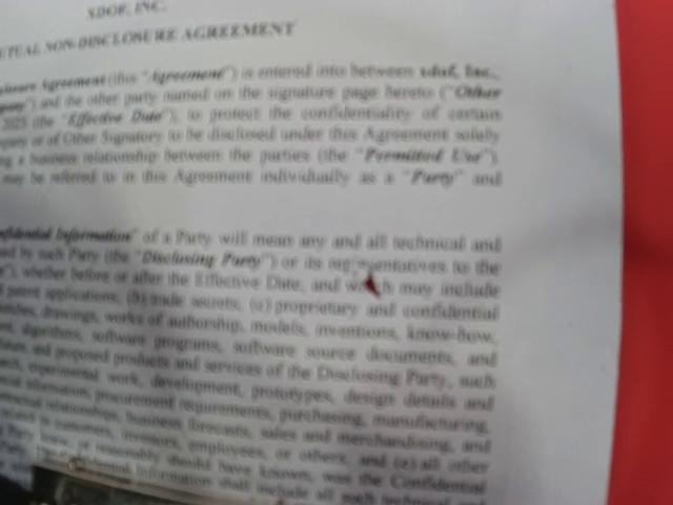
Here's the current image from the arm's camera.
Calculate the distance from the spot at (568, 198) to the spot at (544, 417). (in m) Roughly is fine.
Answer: About 0.04 meters
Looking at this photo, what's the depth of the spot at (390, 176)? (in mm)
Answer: About 109 millimeters
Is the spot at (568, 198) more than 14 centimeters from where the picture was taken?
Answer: No
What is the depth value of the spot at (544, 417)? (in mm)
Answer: About 101 millimeters
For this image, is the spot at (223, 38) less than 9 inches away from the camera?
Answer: Yes
